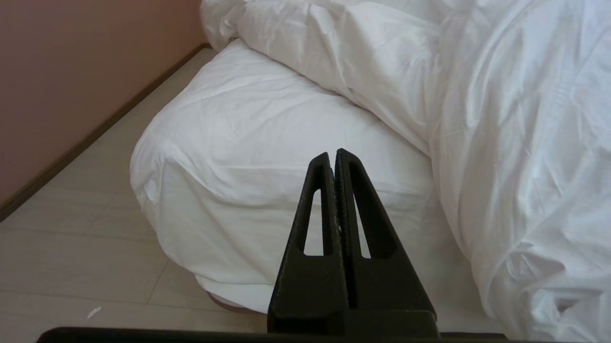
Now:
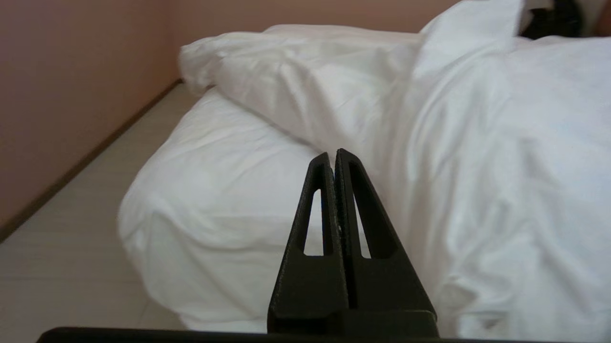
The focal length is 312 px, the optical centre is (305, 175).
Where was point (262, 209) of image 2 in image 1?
[286, 162]
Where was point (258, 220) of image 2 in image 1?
[280, 174]
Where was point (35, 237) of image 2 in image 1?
[60, 193]
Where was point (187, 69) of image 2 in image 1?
[209, 19]
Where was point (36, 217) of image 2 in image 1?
[61, 174]
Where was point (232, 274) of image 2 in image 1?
[251, 233]
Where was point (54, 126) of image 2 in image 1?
[77, 84]
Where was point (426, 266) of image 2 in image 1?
[486, 230]
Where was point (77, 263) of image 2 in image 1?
[99, 220]
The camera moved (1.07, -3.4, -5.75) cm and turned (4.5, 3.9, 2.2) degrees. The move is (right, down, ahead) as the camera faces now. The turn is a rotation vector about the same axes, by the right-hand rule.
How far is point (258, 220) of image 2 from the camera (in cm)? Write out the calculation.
Match in image 1: (280, 174)
Lens distortion: small
Without the rotation = (280, 174) rotated by (-4.5, -3.9, -2.2) degrees = (259, 200)
Disparity in y = 200 - 220 = -20 px
Pixels from centre = 200 - 175 = 25 px
Depth = (focal length * move down - pixels from centre * move ahead) / disparity = (312 * (-3.4) - 25 * (-5.75)) / (-20) = (-1060.8 - (-143.75)) / (-20) = -917.05 / (-20) = 45.9 cm
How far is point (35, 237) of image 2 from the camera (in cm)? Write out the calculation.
Match in image 1: (60, 193)
Lens distortion: small
Without the rotation = (60, 193) rotated by (-4.5, -3.9, -2.2) degrees = (23, 230)
Disparity in x = 23 - 35 = -12 px
Pixels from centre = 23 - 305 = -282 px
Depth = (focal length * move right - pixels from centre * move ahead) / disparity = (312 * 1.07 - (-282) * (-5.75)) / (-12) = (333.84 - 1621.5) / (-12) = -1287.66 / (-12) = 107.3 cm
